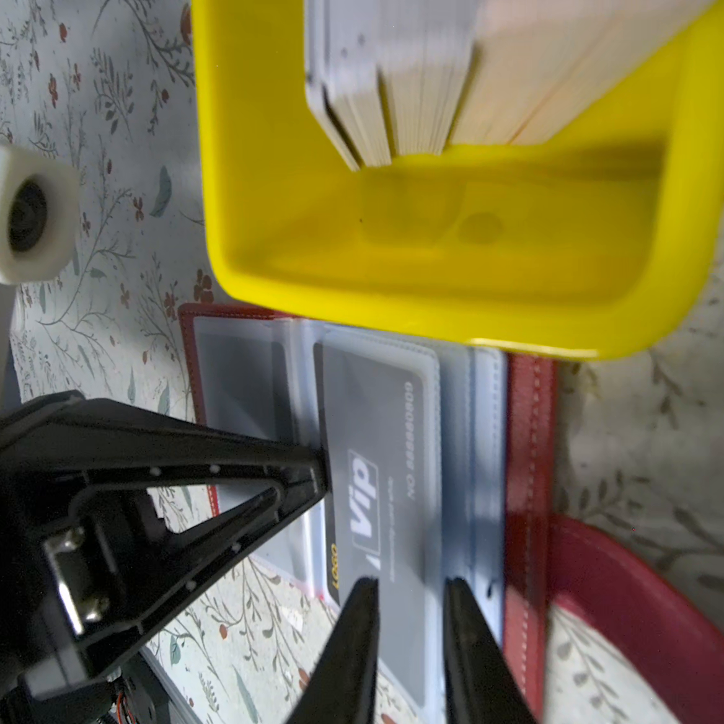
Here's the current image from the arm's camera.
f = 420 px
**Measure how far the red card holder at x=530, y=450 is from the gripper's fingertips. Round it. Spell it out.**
four centimetres

